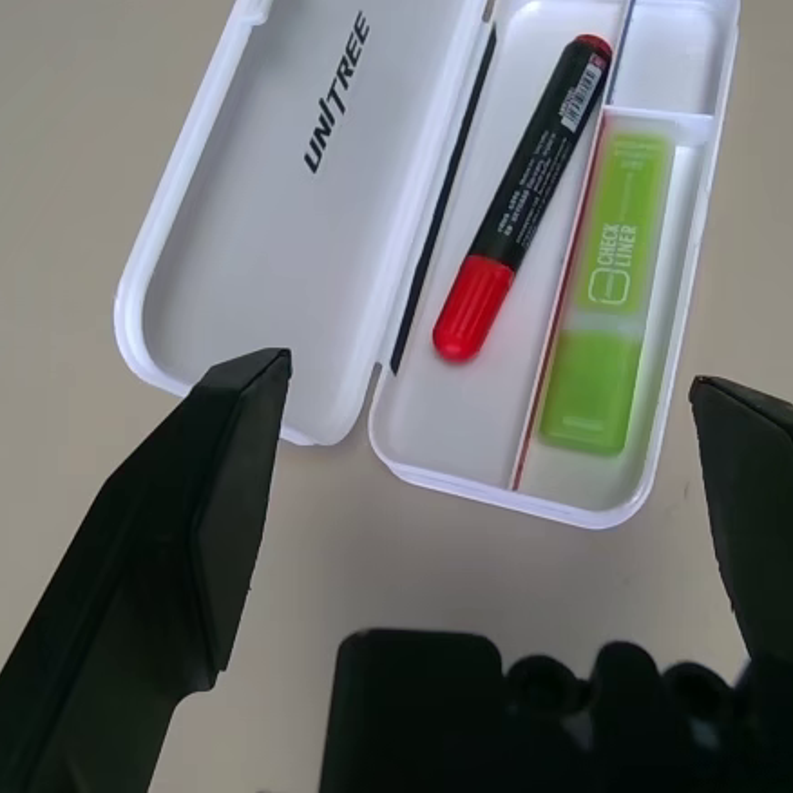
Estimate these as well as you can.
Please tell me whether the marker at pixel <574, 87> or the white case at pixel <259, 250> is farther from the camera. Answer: the marker
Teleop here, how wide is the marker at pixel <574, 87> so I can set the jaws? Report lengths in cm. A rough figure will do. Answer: about 2 cm
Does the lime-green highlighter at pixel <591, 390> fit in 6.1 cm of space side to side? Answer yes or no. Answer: yes
